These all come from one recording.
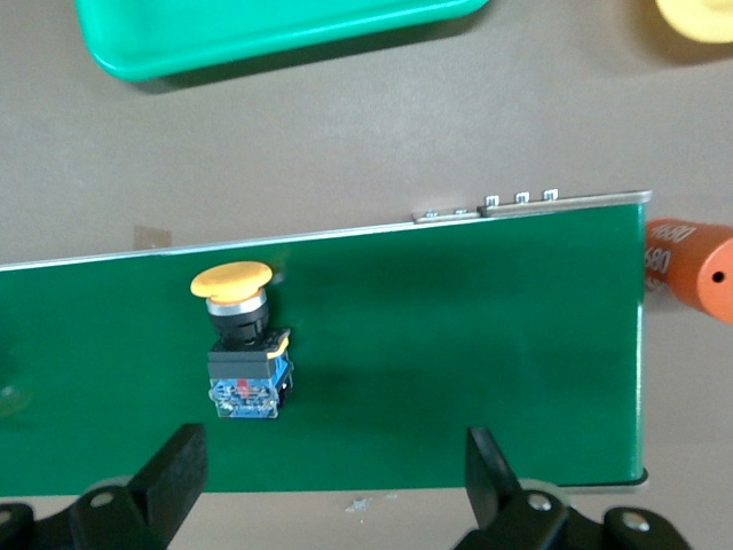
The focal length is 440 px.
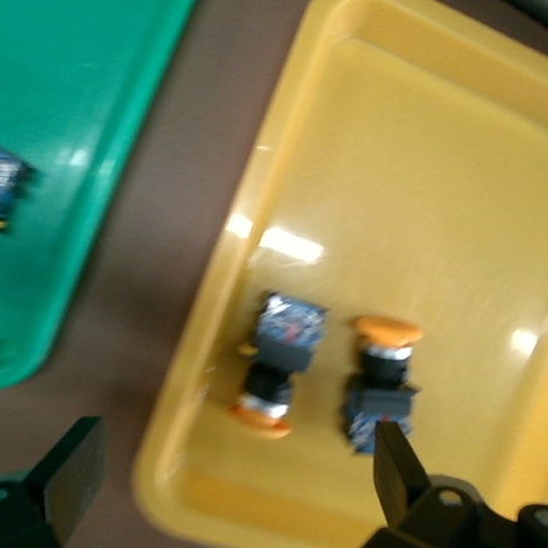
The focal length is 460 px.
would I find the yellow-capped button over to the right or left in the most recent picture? Right
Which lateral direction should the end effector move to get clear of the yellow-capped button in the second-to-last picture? Right
